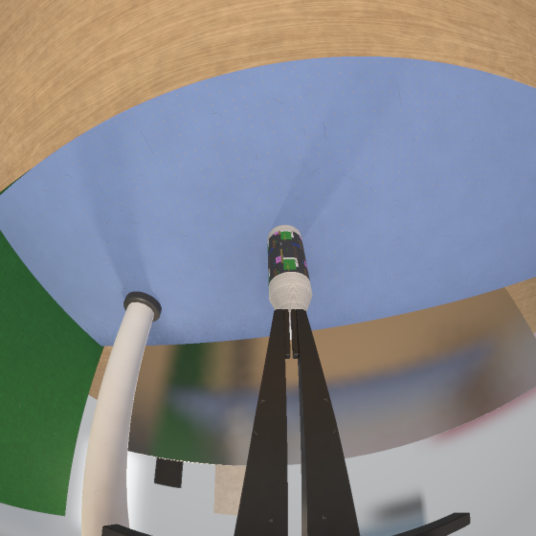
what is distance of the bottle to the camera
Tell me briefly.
Its depth is about 32.0 cm.

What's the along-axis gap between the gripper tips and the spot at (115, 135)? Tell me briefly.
The spot at (115, 135) is 25.4 cm ahead.

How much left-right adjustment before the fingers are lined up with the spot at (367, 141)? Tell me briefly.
Something like 12.2 cm right.

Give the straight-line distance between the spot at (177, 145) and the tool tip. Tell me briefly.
approx 29.2 cm

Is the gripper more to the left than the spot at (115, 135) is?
Nope

